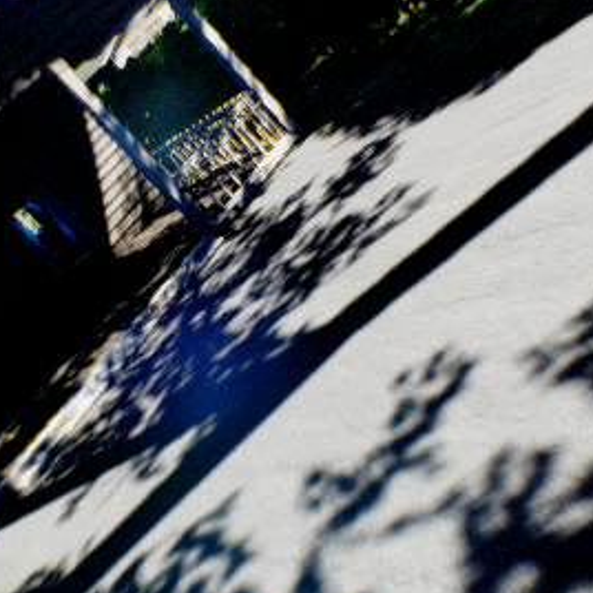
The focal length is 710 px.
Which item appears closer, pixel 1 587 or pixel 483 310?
pixel 483 310

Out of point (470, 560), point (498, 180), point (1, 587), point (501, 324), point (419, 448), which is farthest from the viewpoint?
point (1, 587)

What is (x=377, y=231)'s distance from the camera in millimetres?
7237

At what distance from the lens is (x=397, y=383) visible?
5.16 meters

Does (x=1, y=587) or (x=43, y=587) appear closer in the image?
(x=43, y=587)

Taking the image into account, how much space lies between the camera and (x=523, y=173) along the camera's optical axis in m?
6.15

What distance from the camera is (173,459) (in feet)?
21.5

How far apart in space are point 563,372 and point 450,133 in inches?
165

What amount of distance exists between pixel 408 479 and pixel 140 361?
18.0 feet

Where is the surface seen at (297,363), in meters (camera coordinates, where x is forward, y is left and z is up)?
(6.32, 0.04, -0.56)

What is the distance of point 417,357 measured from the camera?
5237 mm

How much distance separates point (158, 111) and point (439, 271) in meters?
19.6

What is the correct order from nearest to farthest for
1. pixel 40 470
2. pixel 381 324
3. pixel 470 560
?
pixel 470 560 → pixel 381 324 → pixel 40 470

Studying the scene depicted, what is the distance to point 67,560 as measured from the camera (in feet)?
21.3

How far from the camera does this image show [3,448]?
33.3 ft

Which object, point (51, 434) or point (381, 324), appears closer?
point (381, 324)

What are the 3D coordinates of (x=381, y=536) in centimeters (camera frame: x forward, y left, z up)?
(422, -43, -131)

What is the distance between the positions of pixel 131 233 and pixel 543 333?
12115 millimetres

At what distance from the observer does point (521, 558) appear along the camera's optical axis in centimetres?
357

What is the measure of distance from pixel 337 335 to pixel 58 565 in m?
3.34

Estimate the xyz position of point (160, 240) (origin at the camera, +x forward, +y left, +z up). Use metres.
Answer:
(13.31, 2.66, 1.12)

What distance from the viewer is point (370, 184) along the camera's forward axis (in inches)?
326

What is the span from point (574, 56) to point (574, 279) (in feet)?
11.2
